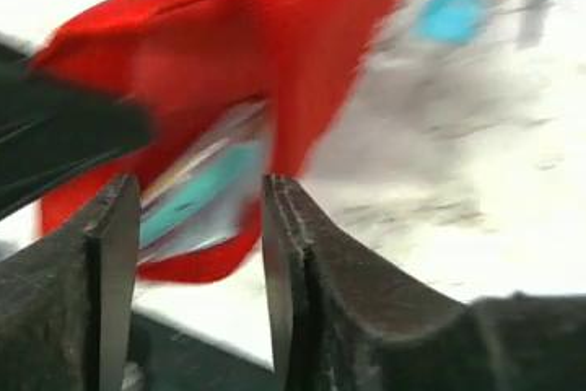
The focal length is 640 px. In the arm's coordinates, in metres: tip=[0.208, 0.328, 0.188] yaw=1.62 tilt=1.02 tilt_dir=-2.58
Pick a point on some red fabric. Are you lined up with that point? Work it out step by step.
Red fabric: pixel (267, 17)
Spot straight below the gripper: (449, 133)
Gap right in the picture: about 0.002 m
Gap up in the picture: about 0.041 m
Picture right, in the arm's axes = (cos(yaw), sin(yaw)) = (cos(1.62), sin(1.62)) = (-0.049, 0.999)
Picture up, in the arm's axes = (-sin(yaw), cos(yaw)) = (-0.999, -0.049)
Move = gap right * picture right + gap up * picture up = 0.002 * (-0.049, 0.999) + 0.041 * (-0.999, -0.049) = (-0.041, 0.000) m
Target = tip + move = (0.208, 0.328) + (-0.041, 0.000) = (0.167, 0.328) m
Length of the move = sqrt((-0.041)^2 + 0.000^2) = 0.041 m
Lined up (within 0.02 m)? 0.041 >= 0.02, so no
